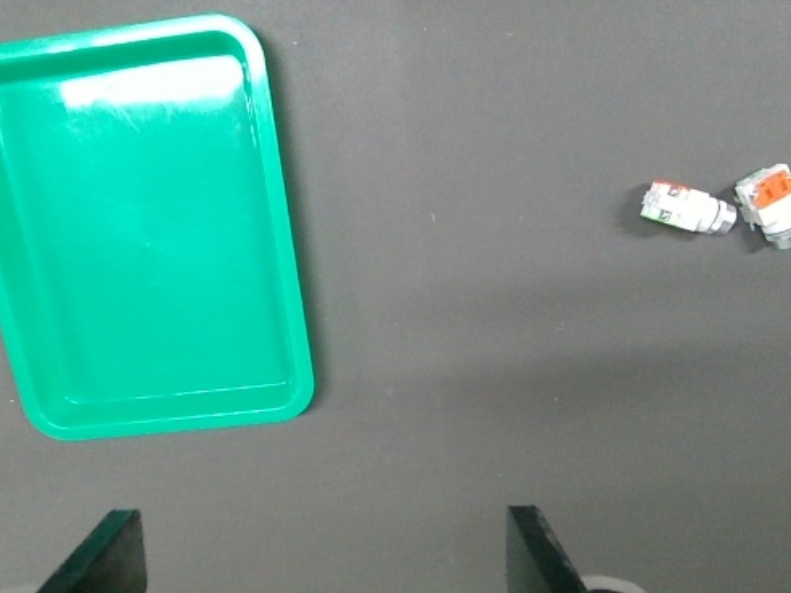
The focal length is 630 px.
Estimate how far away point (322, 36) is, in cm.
48.6
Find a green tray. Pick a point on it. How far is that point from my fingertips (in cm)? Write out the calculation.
Where the fingertips would meet: pixel (327, 549), depth ≈ 16.4 cm
Green tray: pixel (116, 153), depth ≈ 51.8 cm
Forward = object depth - fingertip depth = 51.8 - 16.4 = 35.4 cm
Right of the fingertips ≈ -19.8 cm
Down from the fingertips ≈ -19.6 cm
Straight-line distance = sqrt(forward^2 + right^2 + down^2) = sqrt(35.4^2 + (-19.8)^2 + (-19.6)^2) = 45.0 cm
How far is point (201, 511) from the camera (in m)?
0.603
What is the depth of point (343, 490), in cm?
58.9
